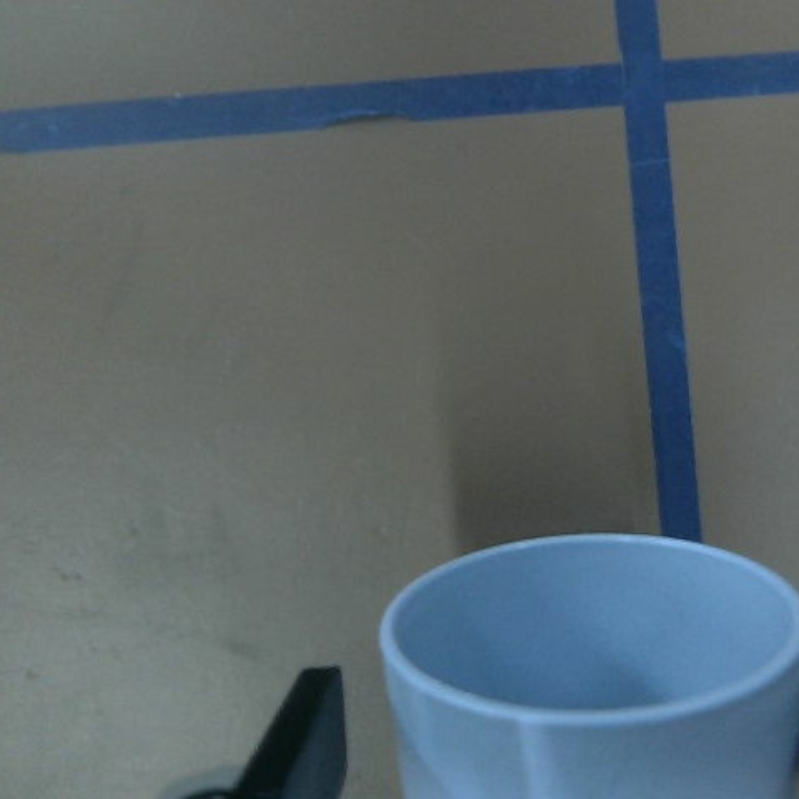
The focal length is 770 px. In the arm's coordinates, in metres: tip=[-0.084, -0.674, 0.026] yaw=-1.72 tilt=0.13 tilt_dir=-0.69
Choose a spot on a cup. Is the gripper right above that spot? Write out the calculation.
Cup: pixel (588, 665)
Spot straight below the gripper: (573, 680)
Error right in the picture ≈ 0.005 m
Error up in the picture ≈ -0.001 m
Picture right, in the arm's axes = (cos(yaw), sin(yaw)) = (cos(-1.72), sin(-1.72)) = (-0.149, -0.989)
Picture up, in the arm's axes = (-sin(yaw), cos(yaw)) = (0.989, -0.149)
Move = error right × picture right + error up × picture up = 0.005 × (-0.149, -0.989) + (-0.001) × (0.989, -0.149) = (-0.002, -0.005) m
New position = tip + move = (-0.084, -0.674) + (-0.002, -0.005) = (-0.086, -0.679) m
Distance to move = √((-0.002)² + (-0.005)²) = 0.005 m
Lined up (within 0.02 m)? 0.005 < 0.02, so yes
